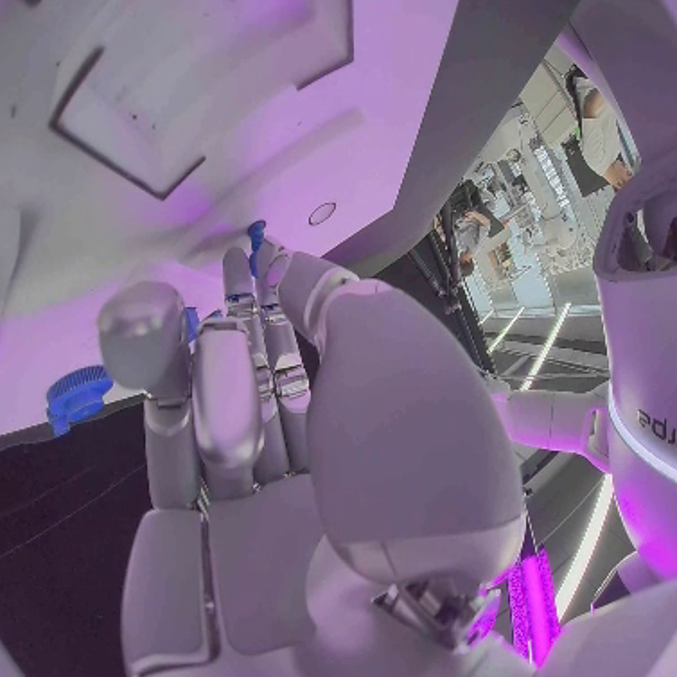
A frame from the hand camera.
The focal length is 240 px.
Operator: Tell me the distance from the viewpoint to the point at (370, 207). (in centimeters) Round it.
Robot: 21 centimeters
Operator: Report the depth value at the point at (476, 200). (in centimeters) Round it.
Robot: 234 centimeters
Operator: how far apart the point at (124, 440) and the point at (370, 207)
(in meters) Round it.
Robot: 0.89 meters
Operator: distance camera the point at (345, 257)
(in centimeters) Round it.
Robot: 32 centimeters
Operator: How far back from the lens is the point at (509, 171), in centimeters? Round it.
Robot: 231 centimeters
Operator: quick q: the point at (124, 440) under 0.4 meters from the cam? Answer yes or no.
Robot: No
